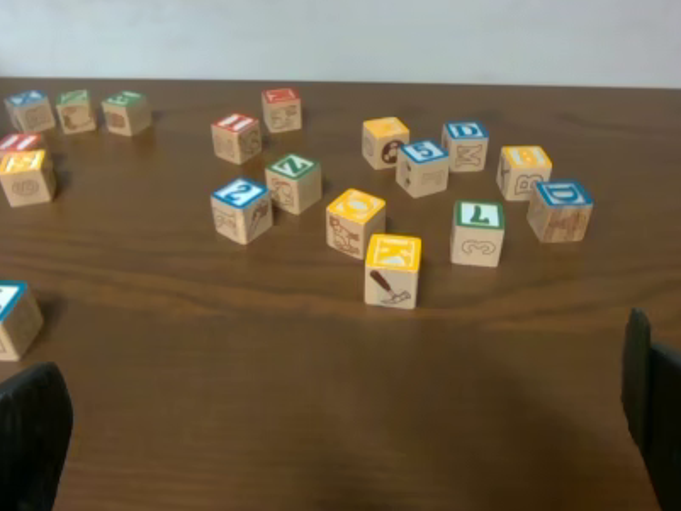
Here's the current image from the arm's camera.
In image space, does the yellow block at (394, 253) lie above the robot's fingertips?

yes

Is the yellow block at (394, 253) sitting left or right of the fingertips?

right

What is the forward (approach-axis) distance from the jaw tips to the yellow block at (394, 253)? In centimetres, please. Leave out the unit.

20.5

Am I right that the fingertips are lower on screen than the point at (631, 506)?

no

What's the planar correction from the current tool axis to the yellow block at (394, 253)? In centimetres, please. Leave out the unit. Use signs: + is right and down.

3.3, 8.7

